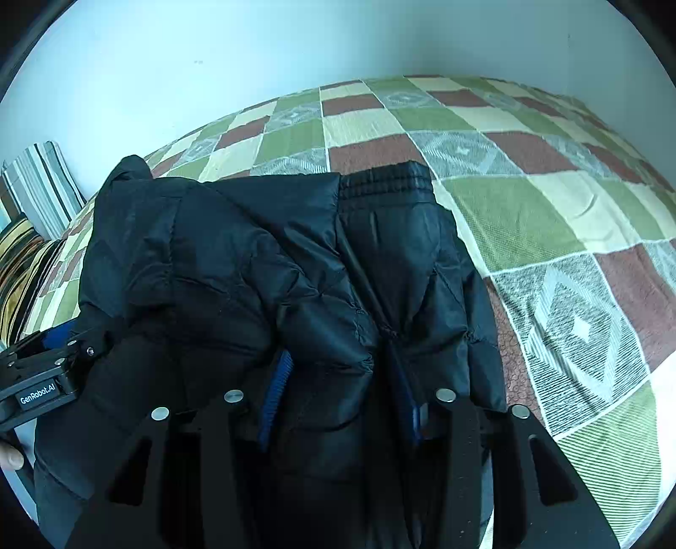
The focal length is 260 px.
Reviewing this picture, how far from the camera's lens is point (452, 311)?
104 millimetres

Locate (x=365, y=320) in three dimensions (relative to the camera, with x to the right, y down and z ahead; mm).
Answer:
(10, 16, 112)

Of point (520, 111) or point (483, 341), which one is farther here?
point (520, 111)

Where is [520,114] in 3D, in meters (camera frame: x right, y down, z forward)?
(0.301, -0.283, 0.287)

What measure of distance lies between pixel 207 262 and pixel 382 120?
313mm

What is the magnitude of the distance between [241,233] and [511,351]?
152mm

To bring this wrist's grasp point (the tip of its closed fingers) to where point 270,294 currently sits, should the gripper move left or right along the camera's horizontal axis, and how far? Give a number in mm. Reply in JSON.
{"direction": "left", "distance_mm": 33}

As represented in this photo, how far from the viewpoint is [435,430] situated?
61 millimetres

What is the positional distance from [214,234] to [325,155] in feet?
0.669

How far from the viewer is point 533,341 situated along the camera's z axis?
11.3cm

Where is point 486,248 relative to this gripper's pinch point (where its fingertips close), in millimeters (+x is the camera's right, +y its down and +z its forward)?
(98, -60, 28)

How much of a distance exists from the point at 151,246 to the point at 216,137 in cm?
42.0

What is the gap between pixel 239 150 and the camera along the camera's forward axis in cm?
33.7

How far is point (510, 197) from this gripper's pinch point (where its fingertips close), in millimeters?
190

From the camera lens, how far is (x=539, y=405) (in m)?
0.090

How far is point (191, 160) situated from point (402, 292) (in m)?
0.456

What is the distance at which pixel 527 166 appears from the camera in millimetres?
203

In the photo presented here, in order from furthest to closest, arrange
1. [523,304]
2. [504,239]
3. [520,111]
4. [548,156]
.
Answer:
[520,111]
[548,156]
[504,239]
[523,304]

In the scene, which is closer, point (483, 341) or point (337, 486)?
point (337, 486)

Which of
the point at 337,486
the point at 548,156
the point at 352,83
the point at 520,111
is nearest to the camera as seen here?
the point at 337,486

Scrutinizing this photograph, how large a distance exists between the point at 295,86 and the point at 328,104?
0.769 ft

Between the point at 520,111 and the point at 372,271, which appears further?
the point at 520,111

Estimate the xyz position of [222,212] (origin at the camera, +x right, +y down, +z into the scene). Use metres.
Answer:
(-0.062, -0.037, 0.122)

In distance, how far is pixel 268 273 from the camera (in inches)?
4.52

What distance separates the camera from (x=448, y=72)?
0.460 metres

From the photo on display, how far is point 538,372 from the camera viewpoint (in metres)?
0.101

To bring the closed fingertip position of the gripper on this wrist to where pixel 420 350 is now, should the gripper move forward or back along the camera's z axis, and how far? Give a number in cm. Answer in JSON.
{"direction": "back", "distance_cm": 2.7}
